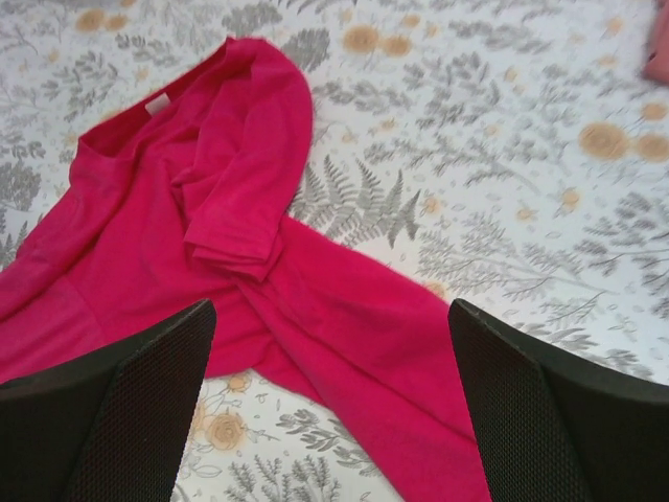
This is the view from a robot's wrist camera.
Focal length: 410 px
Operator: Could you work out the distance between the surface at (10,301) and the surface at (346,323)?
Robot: Straight line: 31.9 cm.
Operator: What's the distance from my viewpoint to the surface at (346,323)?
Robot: I'd estimate 31.8 cm.
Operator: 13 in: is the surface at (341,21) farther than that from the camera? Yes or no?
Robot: yes
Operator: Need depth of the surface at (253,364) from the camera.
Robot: It's roughly 32.8 cm from the lens.
